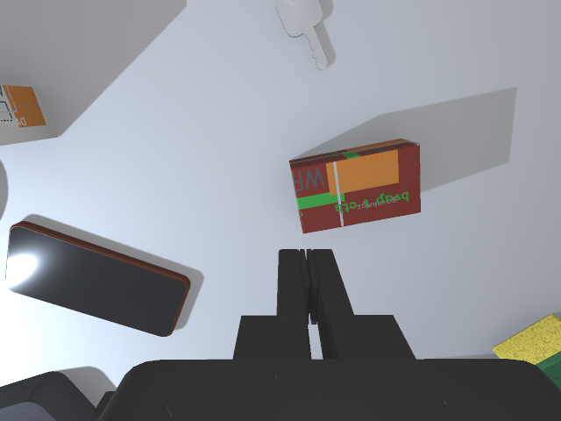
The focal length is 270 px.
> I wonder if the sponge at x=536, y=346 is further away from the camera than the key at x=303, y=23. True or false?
True
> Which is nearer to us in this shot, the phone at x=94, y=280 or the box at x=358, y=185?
The box
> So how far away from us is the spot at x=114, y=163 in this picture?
Around 0.206 meters
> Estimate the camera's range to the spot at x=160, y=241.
Around 0.230 meters
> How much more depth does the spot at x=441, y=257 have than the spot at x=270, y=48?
Around 0.058 meters
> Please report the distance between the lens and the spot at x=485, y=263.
Around 0.241 meters
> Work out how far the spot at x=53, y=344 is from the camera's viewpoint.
Around 0.269 meters
